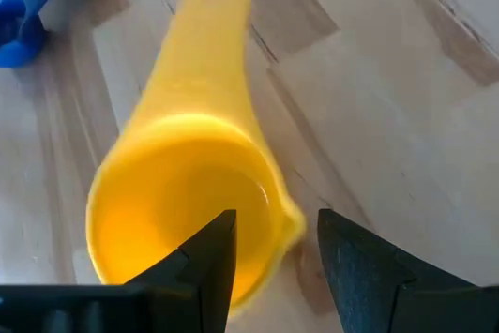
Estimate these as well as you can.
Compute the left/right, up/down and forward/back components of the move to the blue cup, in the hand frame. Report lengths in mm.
187 to the left / 75 up / 136 forward
